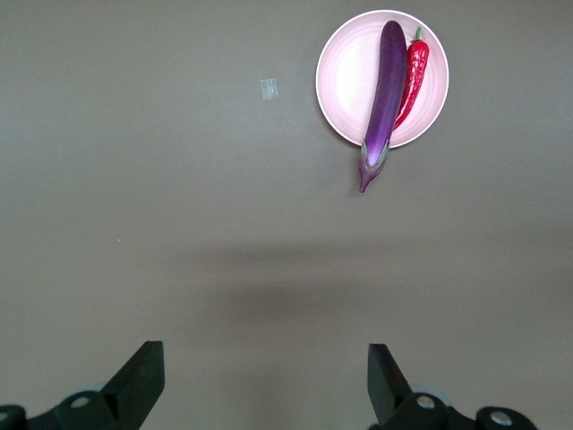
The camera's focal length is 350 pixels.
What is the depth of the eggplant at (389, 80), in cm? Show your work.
True size ≈ 22.6 cm
Edges: (372, 180), (399, 25)
Size in the image = √((399 − 372)² + (180 − 25)²) = 157 px
Distance from the camera = focal length × true size / size in the image = 350 × 22.6 / 157 = 50.4 cm
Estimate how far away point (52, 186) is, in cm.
56.2
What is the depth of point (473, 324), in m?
0.59
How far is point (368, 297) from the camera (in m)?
0.58
